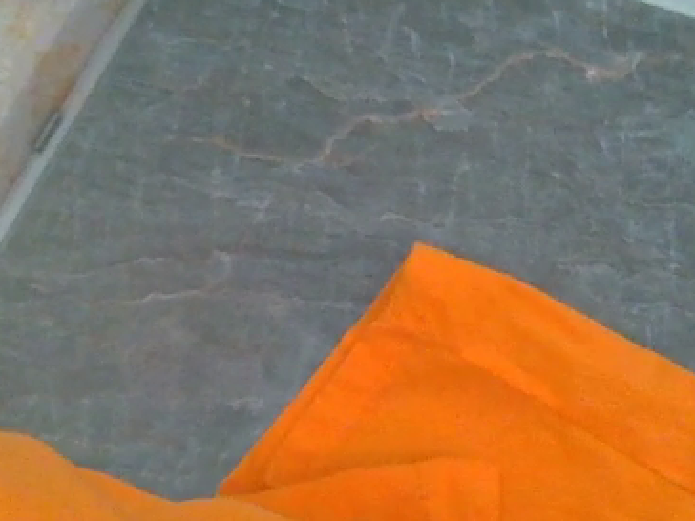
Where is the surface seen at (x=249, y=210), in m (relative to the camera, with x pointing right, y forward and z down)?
(-0.055, 0.422, -0.027)

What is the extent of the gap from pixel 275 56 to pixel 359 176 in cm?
9.5

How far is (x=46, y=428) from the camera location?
1.263ft

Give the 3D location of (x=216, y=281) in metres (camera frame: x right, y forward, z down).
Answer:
(-0.071, 0.408, 0.012)

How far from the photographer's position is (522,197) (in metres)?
0.414

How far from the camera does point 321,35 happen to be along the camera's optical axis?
1.506 ft

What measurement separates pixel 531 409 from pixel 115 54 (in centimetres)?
32.1

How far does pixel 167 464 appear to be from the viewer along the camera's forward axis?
14.75 inches

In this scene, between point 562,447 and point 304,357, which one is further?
point 304,357

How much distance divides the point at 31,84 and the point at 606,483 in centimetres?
40.7

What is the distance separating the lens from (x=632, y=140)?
0.422m

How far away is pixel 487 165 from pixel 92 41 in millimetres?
274

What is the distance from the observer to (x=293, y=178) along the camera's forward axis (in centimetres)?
42.7

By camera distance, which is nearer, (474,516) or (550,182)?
(474,516)

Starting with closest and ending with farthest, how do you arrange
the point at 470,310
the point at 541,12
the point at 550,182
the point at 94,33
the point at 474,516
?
the point at 474,516 < the point at 470,310 < the point at 550,182 < the point at 541,12 < the point at 94,33

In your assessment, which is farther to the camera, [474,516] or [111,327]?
[111,327]

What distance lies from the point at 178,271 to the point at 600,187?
0.767ft

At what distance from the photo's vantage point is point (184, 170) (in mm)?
433

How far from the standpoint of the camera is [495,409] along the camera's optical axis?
372mm

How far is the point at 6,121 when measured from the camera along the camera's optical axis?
463 mm

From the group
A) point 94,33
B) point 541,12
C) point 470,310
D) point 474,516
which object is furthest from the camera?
point 94,33

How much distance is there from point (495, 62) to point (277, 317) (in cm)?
19.5

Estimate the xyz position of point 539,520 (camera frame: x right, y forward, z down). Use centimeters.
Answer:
(9.1, 34.9, 12.3)
